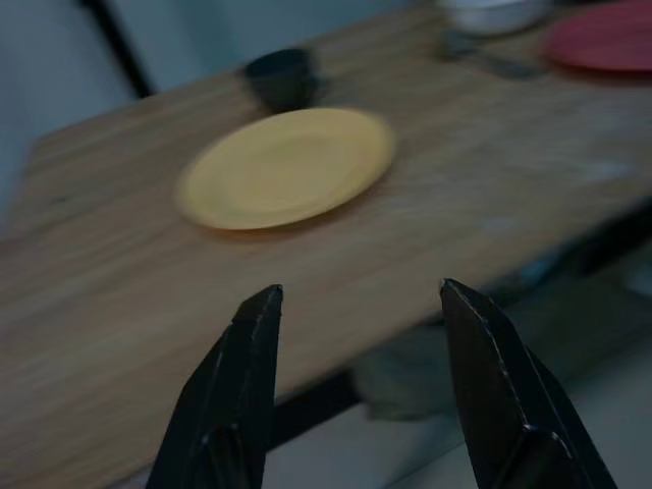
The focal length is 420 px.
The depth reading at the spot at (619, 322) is 890 mm.
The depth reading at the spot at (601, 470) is 61 mm.
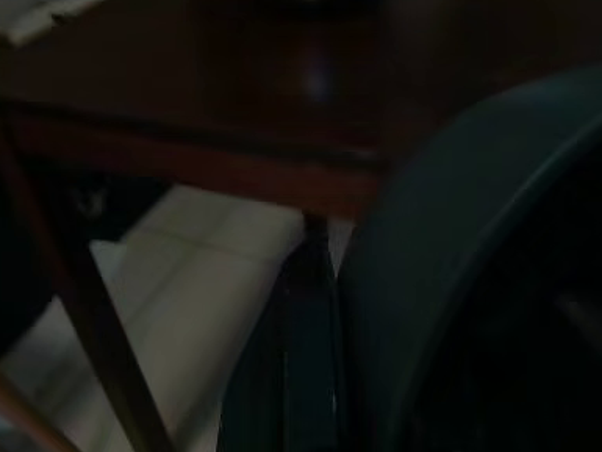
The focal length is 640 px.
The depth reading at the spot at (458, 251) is 69 mm.
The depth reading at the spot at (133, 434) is 828 mm.
